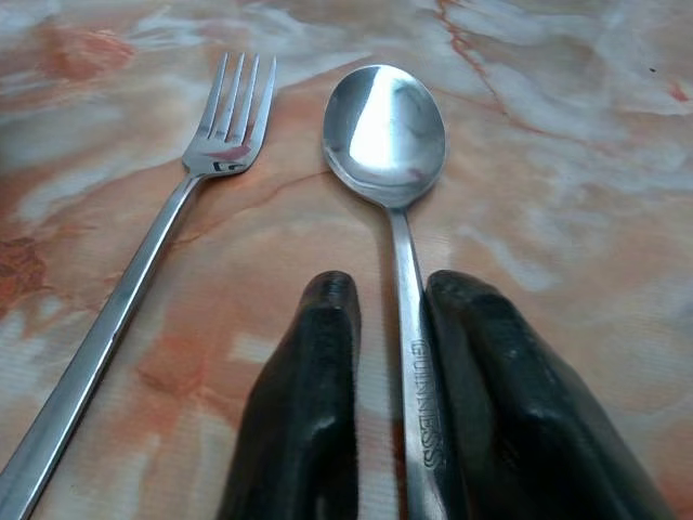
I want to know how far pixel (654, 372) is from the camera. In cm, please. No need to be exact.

11 cm

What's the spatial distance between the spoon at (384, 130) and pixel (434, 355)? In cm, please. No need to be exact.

8 cm

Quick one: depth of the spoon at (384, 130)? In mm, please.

149 mm

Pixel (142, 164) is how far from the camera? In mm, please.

142 mm

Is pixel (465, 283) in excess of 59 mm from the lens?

yes

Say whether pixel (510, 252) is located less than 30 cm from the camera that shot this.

yes

